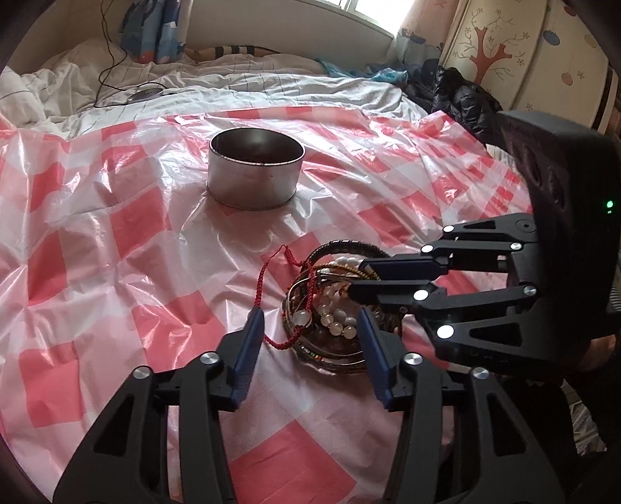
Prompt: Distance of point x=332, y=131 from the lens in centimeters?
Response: 41.0

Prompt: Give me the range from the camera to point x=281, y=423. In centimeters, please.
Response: 9.8

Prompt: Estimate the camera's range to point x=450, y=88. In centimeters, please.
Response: 75.3

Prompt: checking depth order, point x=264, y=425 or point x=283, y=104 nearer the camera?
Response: point x=264, y=425

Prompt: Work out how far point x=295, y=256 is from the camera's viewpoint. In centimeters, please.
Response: 19.4

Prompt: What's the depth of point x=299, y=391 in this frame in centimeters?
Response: 11.4

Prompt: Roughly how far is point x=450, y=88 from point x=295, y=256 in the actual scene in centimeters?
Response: 114.1

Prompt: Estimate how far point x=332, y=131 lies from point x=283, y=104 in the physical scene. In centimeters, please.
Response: 15.6

